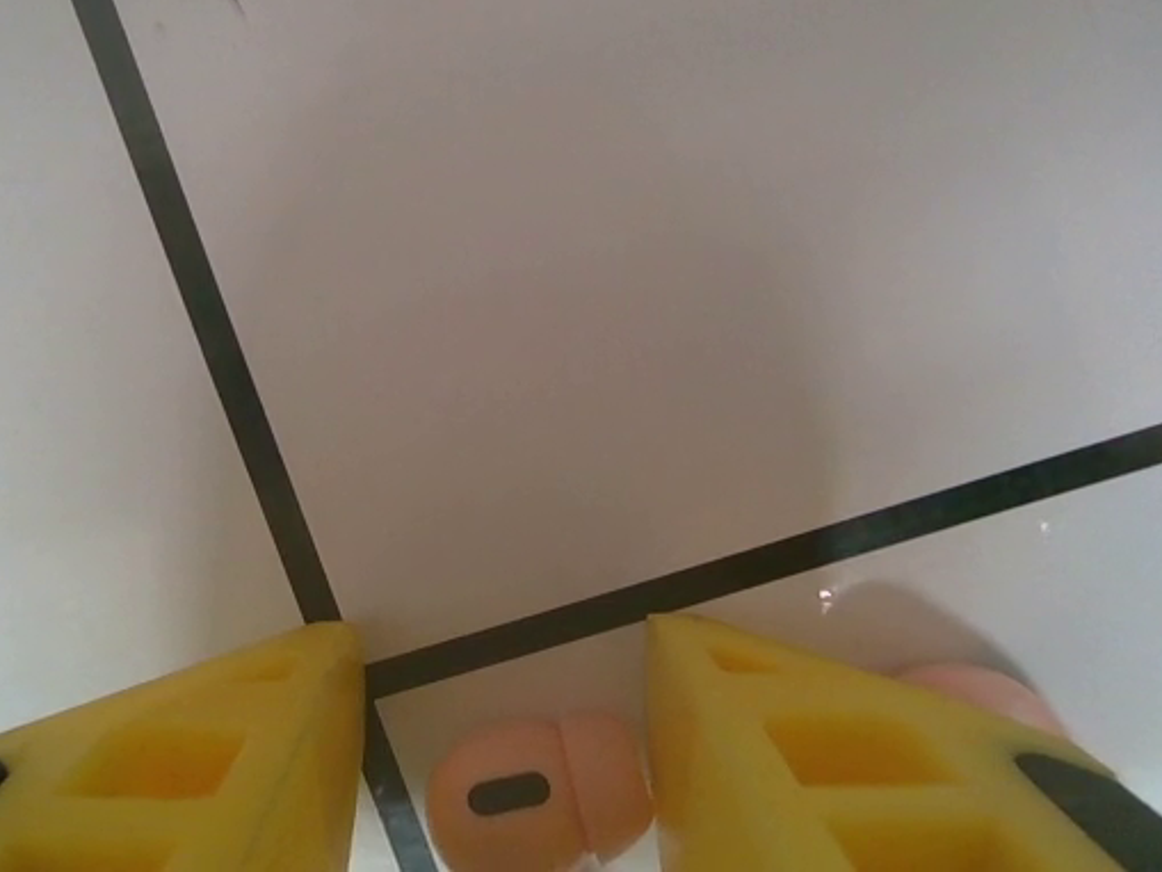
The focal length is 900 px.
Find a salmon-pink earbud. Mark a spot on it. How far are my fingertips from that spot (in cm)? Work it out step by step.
Where the fingertips would meet: at (503, 666), depth ≈ 9.3 cm
Salmon-pink earbud: at (542, 795), depth ≈ 8.4 cm
Forward = object depth - fingertip depth = 8.4 - 9.3 = -0.9 cm
Right of the fingertips ≈ 0.3 cm
Down from the fingertips ≈ 0.9 cm
Total distance = √(forward² + right² + down²) = √((-0.9)² + 0.3² + 0.9²) = 1.3 cm
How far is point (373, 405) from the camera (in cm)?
9.1
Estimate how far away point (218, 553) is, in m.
0.094
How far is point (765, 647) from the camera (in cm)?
7.9
